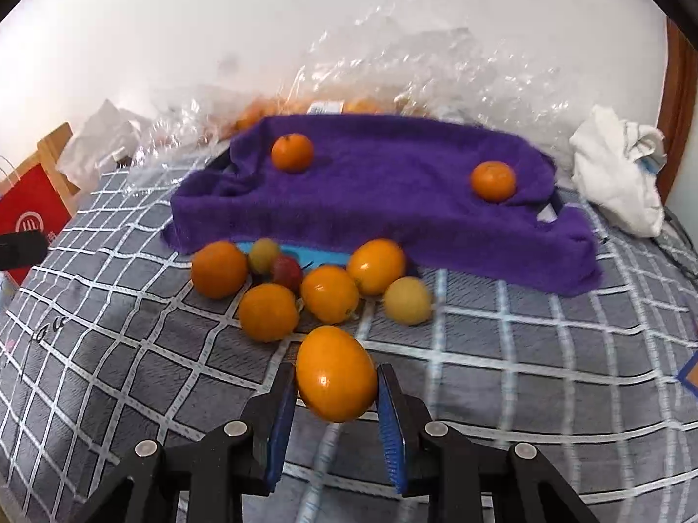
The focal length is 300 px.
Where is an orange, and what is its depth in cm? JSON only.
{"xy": [336, 381], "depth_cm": 9.9}
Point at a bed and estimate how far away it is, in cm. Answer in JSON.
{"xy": [525, 353], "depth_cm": 14.5}
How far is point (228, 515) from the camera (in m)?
0.05
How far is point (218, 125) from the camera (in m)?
0.35
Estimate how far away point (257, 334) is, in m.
0.16
